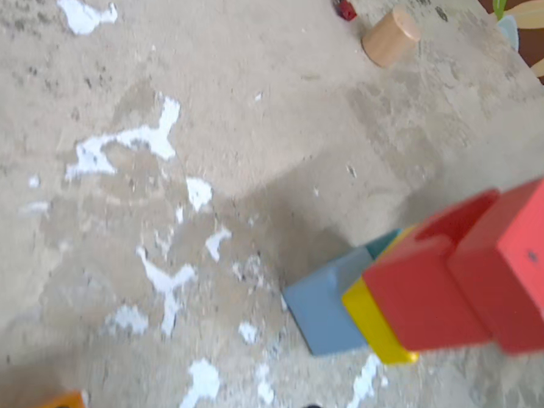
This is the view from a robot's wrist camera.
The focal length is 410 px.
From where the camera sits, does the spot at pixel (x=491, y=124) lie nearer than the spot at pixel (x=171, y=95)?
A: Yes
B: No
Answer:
B
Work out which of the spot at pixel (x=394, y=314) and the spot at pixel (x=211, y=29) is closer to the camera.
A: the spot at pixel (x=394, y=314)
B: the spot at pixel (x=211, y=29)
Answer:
A
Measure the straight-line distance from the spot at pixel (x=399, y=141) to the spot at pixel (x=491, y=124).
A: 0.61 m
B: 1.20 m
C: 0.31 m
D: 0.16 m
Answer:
D
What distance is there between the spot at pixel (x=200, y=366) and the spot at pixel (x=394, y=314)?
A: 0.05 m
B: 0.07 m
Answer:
B
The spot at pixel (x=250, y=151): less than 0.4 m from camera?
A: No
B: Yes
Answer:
B
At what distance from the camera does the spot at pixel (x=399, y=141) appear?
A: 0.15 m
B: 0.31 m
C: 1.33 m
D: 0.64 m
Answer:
B
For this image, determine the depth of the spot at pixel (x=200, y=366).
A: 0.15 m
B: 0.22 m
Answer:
A
